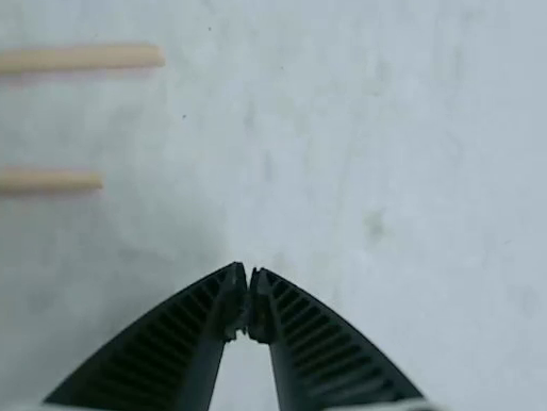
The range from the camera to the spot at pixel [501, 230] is 17.7cm.
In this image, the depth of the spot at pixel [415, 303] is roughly 16.5cm.
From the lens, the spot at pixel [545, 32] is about 18.5cm away.
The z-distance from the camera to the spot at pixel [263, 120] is 15.1cm.
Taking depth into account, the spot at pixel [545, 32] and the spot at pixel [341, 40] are 8.7cm apart.
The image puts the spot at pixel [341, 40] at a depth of 16.0cm.
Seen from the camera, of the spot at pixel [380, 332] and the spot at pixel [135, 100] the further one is the spot at pixel [380, 332].
